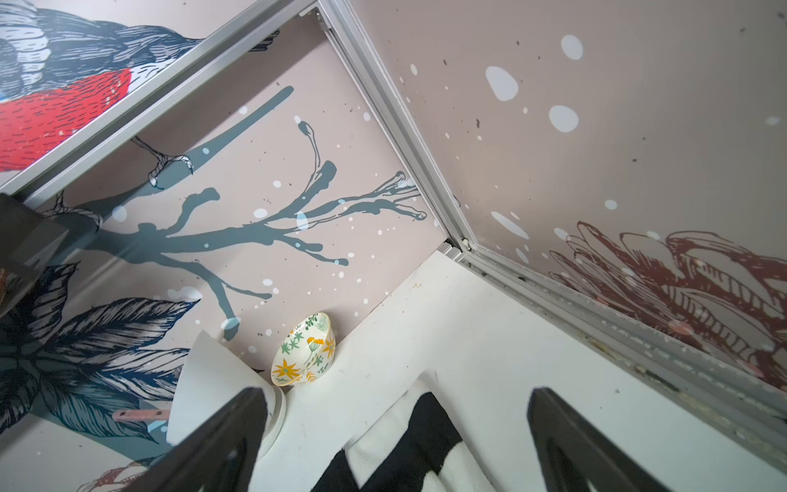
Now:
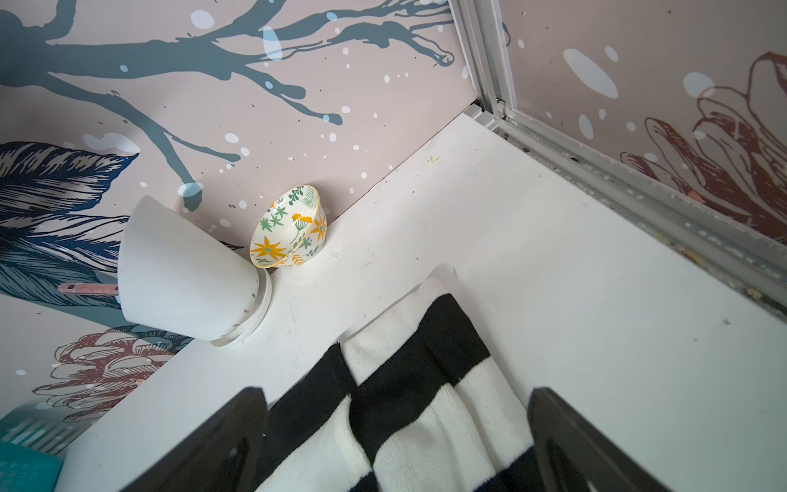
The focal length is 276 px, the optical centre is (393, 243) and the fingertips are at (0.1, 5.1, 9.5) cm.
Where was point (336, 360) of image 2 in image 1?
[341, 466]
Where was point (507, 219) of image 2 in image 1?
[471, 328]
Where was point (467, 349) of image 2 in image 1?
[444, 437]
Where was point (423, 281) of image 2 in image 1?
[411, 385]
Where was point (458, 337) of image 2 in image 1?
[437, 428]
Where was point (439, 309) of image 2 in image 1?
[422, 406]
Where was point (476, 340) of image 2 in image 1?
[450, 428]
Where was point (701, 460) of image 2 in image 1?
out of view
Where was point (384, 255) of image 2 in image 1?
[381, 366]
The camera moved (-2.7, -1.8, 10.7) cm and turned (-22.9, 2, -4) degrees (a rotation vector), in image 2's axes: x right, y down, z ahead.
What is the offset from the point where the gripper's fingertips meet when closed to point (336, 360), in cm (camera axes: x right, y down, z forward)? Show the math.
In image 1: (341, 466)
Lens distortion: small, but non-square pixels can throw off triangulation
Estimated depth ≈ 28.8 cm
Right of the camera ≈ -5.9 cm
Down from the camera ≈ 11.3 cm
From the fingertips = (right, down, depth) − fingertips = (-5.9, 11.3, 28.8) − (0.1, 5.1, 9.5) = (-6.0, 6.2, 19.3) cm
If I closed now, would that point be between the fingertips? no
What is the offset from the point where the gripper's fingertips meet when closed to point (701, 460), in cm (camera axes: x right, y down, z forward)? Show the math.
In image 1: out of view, so can't triangulate
Estimated depth ≈ 15.6 cm
Right of the camera ≈ 17.5 cm
Down from the camera ≈ 11.5 cm
From the fingertips = (right, down, depth) − fingertips = (17.5, 11.5, 15.6) − (0.1, 5.1, 9.5) = (17.4, 6.4, 6.1) cm
If I closed now, would that point be between the fingertips? no
